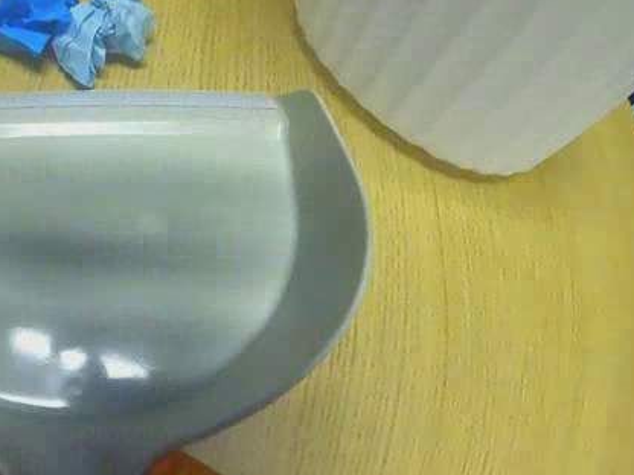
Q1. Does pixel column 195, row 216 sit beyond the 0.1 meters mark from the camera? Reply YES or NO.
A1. YES

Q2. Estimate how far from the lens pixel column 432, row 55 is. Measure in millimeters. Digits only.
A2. 200

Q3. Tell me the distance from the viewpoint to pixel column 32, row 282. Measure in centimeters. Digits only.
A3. 14.2

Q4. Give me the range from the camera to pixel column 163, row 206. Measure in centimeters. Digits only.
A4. 17.0

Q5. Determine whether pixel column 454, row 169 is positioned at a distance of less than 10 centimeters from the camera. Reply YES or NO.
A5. NO

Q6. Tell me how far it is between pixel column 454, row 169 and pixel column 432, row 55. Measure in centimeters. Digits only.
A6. 8.3

